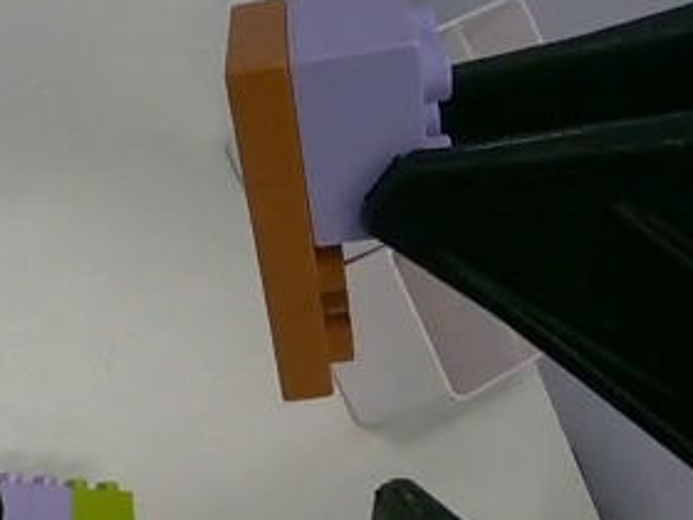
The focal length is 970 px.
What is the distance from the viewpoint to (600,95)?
0.604ft

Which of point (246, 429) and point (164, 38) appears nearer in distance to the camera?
point (246, 429)

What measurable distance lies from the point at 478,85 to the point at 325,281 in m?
0.047

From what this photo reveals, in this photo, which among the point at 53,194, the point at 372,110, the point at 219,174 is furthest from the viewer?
the point at 219,174

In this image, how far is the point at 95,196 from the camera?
47.4 centimetres

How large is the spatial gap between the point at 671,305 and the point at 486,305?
28 mm

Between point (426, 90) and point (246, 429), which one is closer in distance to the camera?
point (426, 90)

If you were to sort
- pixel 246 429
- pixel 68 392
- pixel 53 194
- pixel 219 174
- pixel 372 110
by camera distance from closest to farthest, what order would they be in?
1. pixel 372 110
2. pixel 68 392
3. pixel 53 194
4. pixel 246 429
5. pixel 219 174

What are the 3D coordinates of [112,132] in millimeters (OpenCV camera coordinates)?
(-120, -65, 498)

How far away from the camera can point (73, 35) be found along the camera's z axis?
0.500m

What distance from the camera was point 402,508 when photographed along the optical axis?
0.415 feet

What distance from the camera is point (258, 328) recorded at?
53.1 cm

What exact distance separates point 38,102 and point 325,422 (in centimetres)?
23.2

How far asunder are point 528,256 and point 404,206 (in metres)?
0.021

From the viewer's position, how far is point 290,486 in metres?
0.507

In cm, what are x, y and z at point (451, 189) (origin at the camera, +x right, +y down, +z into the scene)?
(1.5, -1.0, 14.8)

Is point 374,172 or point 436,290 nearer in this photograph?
point 374,172

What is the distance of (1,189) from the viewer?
43.1cm

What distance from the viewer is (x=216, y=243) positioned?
530 mm

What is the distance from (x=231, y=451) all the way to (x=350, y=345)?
329 millimetres

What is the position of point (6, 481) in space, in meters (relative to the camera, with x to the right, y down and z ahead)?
(-0.129, 0.084, 0.350)

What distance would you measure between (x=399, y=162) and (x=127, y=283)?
341mm

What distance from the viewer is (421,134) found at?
0.492 feet
